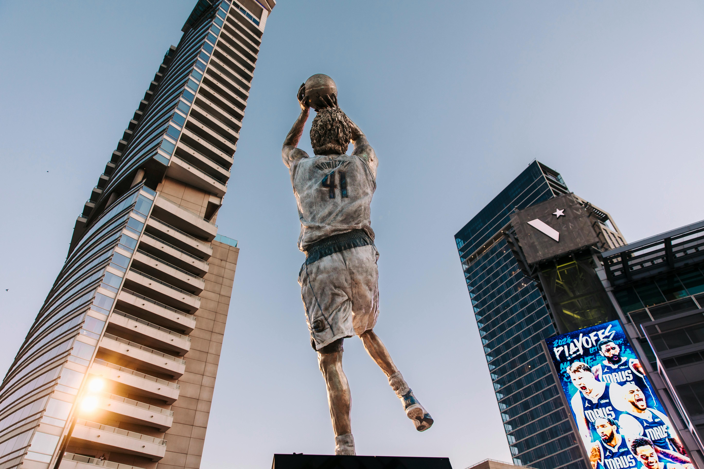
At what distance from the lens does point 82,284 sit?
36.1 meters

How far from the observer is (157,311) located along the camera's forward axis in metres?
36.5

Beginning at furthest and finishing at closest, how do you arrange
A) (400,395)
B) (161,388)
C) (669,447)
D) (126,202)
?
(126,202), (161,388), (669,447), (400,395)

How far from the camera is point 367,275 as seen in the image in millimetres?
3248

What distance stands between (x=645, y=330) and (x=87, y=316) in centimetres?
4024

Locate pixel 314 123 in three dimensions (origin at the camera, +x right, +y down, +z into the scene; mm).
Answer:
(-332, -981, 3863)

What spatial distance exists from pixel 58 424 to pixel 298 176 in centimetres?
3261

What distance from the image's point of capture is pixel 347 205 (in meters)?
3.40

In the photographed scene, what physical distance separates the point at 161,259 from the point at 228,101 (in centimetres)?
2497

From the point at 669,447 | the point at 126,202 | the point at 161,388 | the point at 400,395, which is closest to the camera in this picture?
the point at 400,395

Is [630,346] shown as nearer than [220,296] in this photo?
Yes

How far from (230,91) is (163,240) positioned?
2450 centimetres

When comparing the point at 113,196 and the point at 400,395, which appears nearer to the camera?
the point at 400,395

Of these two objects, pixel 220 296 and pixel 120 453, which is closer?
pixel 120 453

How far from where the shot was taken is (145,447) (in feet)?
99.8

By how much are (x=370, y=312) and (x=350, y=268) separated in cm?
39

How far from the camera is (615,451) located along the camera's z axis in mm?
27031

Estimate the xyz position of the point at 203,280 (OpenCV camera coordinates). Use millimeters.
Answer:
(-14445, 4469, 42312)

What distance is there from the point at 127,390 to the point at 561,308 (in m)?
34.9

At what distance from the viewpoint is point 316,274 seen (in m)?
3.19

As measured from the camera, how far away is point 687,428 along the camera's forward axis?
27.5 meters

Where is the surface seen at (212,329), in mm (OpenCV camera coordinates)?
(-13011, 8920, 40719)

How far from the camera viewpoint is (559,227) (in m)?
40.6
